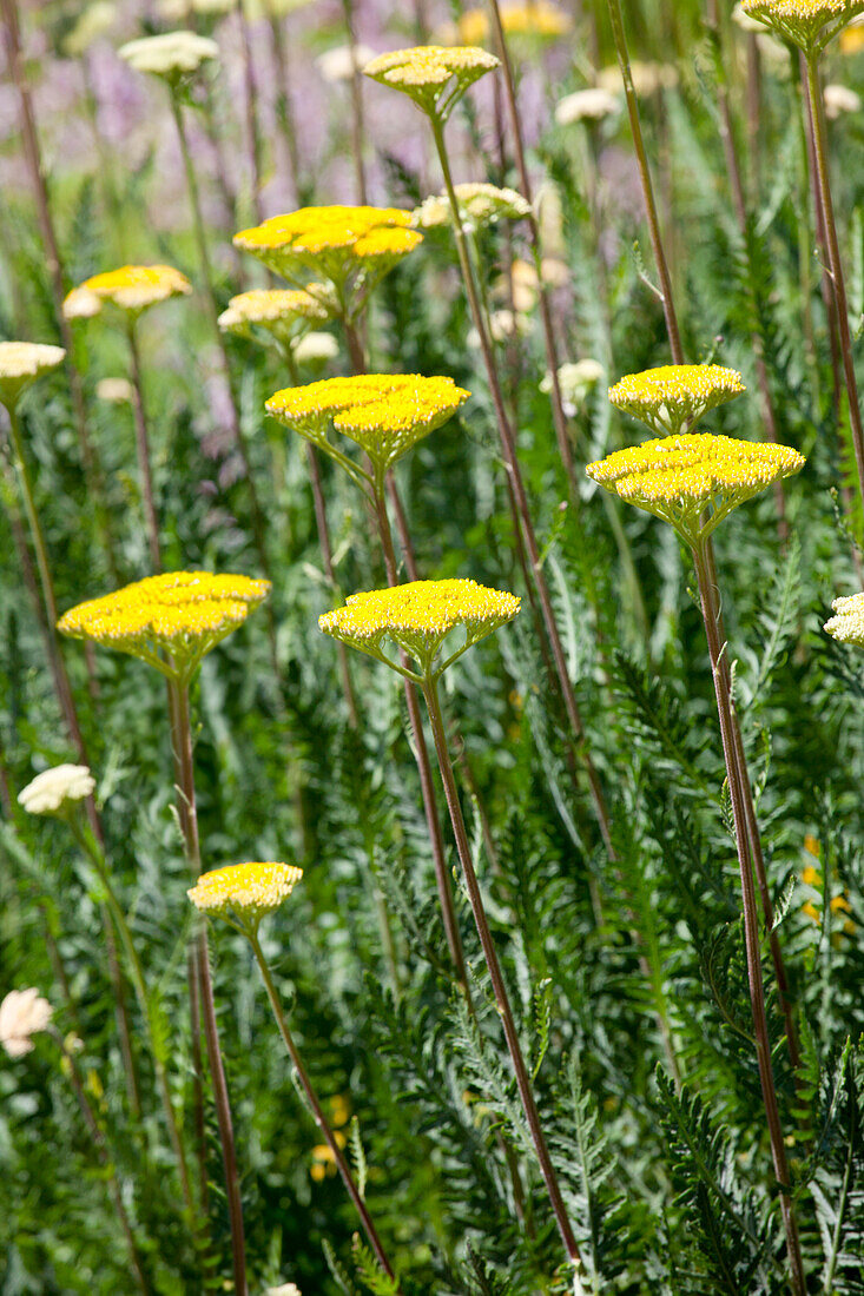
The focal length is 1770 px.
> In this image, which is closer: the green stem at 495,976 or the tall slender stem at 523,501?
Going with the green stem.
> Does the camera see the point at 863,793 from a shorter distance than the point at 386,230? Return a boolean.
false
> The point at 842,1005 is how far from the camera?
I'd say 0.976 m.
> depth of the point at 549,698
It's 1.045 m away.
